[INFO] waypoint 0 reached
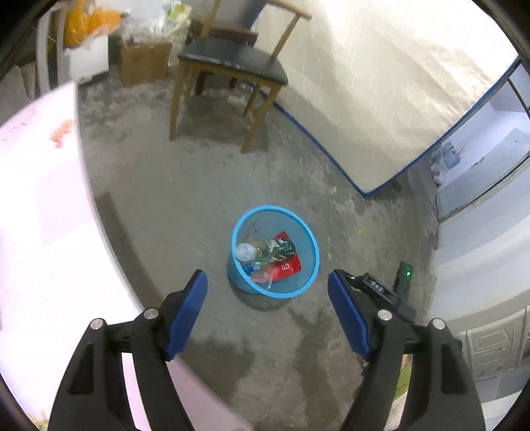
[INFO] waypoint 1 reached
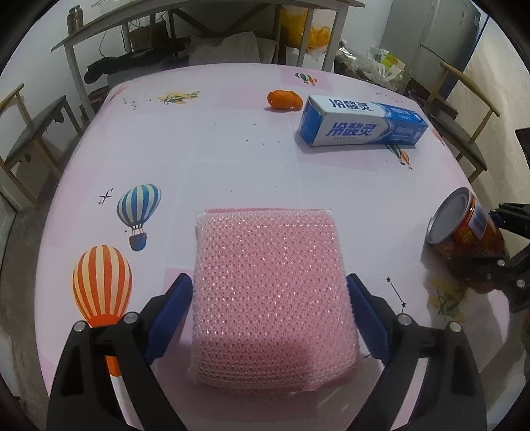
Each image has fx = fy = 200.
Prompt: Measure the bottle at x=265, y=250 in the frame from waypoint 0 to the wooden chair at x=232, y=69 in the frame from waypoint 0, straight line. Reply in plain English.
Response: Best guess: 584 mm.

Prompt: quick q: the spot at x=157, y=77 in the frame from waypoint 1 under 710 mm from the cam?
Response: Yes

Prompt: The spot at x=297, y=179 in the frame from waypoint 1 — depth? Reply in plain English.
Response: It's about 171 mm away.

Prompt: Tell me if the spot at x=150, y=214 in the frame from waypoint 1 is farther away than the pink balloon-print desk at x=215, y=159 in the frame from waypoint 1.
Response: No

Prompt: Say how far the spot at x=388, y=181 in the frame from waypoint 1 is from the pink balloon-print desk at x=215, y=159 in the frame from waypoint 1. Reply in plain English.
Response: Straight line: 177 mm.

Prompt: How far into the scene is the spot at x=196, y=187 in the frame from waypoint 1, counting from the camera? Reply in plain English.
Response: The depth is 157 mm.

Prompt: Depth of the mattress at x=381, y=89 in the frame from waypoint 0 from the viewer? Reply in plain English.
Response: That's 779 mm.

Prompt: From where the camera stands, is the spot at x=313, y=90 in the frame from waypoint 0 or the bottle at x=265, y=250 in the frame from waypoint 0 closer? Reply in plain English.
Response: The bottle at x=265, y=250 in the frame from waypoint 0 is nearer the lens.

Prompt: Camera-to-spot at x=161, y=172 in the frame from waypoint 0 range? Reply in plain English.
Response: That's 696 mm.

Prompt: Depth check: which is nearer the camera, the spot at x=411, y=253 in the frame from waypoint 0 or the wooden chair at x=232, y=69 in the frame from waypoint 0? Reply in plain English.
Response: The wooden chair at x=232, y=69 in the frame from waypoint 0 is the nearer one.

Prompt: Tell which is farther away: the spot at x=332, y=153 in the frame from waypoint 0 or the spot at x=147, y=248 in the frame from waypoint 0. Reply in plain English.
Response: I think the spot at x=332, y=153 in the frame from waypoint 0.

